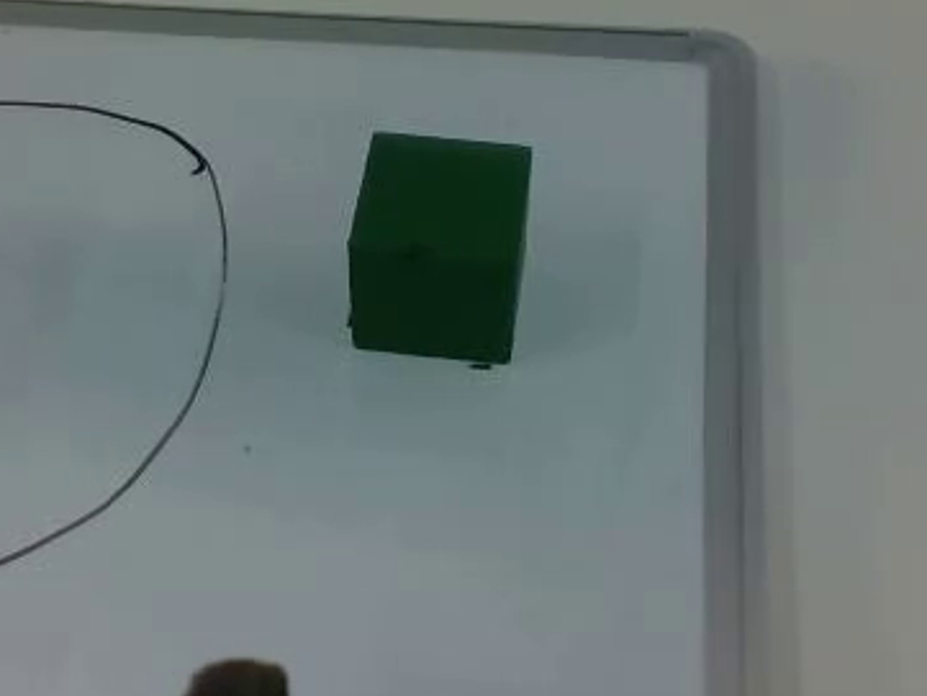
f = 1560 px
* **estimated width of the green cube:** 49 mm
